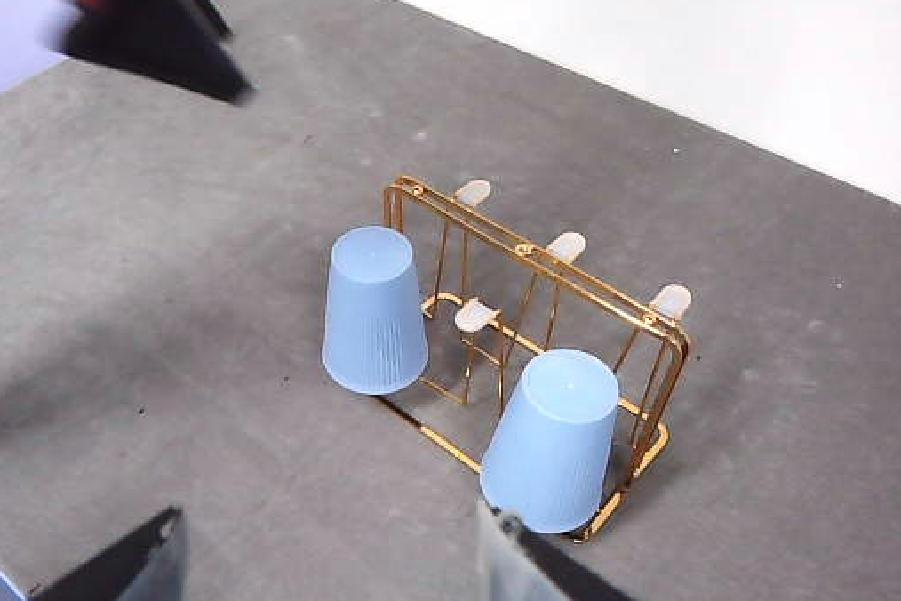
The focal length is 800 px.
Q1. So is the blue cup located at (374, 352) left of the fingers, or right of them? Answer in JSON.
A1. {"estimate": "right"}

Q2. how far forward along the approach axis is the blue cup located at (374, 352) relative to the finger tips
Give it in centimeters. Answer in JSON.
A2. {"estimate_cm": 41.5}

